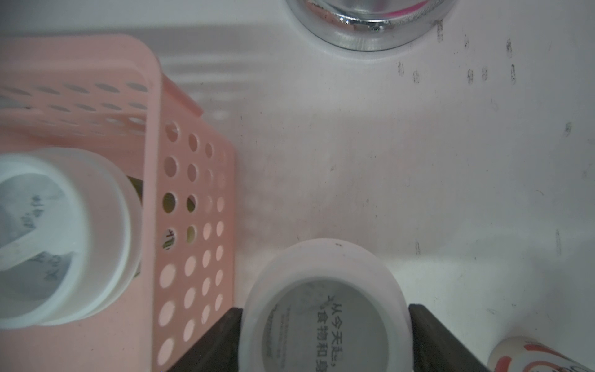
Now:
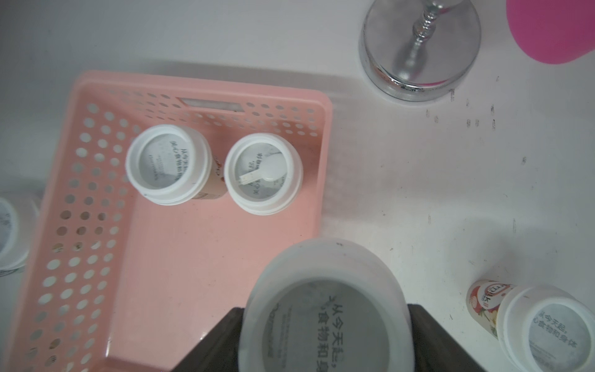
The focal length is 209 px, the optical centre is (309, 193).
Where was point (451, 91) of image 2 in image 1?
[437, 25]
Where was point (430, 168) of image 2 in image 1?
[412, 162]
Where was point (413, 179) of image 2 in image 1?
[385, 184]
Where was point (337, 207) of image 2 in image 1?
[266, 247]
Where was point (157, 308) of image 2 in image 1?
out of view
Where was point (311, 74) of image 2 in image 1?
[206, 27]
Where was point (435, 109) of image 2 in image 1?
[413, 61]
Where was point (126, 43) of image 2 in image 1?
out of view
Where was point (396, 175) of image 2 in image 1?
[357, 180]
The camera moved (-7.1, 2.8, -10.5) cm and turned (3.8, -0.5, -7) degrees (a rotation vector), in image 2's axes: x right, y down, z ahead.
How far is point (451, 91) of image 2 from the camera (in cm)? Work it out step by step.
Match in image 1: (437, 25)
Lens distortion: small, but non-square pixels can throw off triangulation
Depth by eye ≈ 27.2 cm
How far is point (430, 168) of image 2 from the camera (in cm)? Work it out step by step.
Match in image 1: (412, 162)
Lens distortion: small
Corrected for the turn = (412, 162) rotated by (-3.8, 0.5, 7) degrees = (416, 189)
Shift in y = 189 - 168 = 21 px
Pixels from centre = 189 - 193 = -4 px
Depth = (focal length × move down - pixels from centre × move ahead) / shift = (209 × 2.8 - (-4) × (-10.5)) / 21 = (585.2 - 42) / 21 = 543.2 / 21 = 25.9 cm
